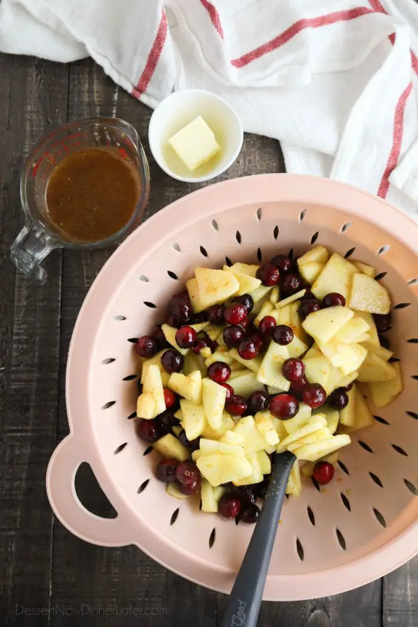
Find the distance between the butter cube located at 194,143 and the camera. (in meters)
The butter cube located at 194,143 sits about 0.585 meters away.
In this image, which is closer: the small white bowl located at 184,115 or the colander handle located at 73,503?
The colander handle is in front.
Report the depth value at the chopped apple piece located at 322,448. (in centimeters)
It's about 52.6 centimeters away.
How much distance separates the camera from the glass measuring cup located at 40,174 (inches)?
23.4 inches.
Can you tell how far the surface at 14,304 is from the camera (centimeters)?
60.3 centimeters from the camera.
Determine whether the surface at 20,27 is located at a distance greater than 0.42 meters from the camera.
yep
